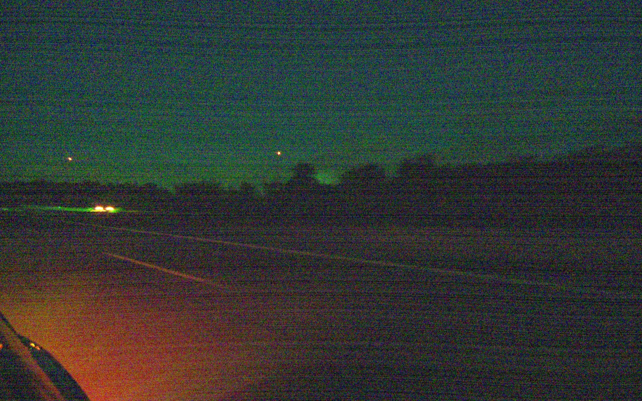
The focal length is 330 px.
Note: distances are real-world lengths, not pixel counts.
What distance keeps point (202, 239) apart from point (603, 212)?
28.1 m

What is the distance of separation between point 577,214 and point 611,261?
75.1 ft

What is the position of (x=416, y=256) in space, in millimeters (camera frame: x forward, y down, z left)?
(9012, 1509, -2717)

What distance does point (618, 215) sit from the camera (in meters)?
22.9

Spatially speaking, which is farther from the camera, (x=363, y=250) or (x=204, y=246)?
(x=204, y=246)

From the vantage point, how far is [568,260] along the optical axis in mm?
7232

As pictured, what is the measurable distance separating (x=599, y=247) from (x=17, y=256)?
15.2 meters

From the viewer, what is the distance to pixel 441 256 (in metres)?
9.01

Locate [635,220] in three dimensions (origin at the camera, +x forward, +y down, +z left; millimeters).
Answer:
(22487, 1377, -21553)

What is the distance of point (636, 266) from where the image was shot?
6504 millimetres

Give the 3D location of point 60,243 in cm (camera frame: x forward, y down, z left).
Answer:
(1355, 172, 1038)

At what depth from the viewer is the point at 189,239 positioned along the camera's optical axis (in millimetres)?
13996

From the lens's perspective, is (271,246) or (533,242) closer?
(533,242)

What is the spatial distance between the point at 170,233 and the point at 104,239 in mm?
3106

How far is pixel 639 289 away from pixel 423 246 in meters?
4.61

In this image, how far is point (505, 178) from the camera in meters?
62.7

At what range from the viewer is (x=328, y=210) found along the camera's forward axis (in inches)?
1609

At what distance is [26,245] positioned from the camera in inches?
506

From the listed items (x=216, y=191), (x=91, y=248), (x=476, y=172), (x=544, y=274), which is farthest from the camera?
(x=476, y=172)

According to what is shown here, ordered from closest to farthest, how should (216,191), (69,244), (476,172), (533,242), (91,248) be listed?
1. (533,242)
2. (91,248)
3. (69,244)
4. (216,191)
5. (476,172)

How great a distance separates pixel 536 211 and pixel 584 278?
73.8 feet

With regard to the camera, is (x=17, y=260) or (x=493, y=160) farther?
(x=493, y=160)

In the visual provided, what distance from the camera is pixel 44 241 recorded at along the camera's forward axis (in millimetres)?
14179
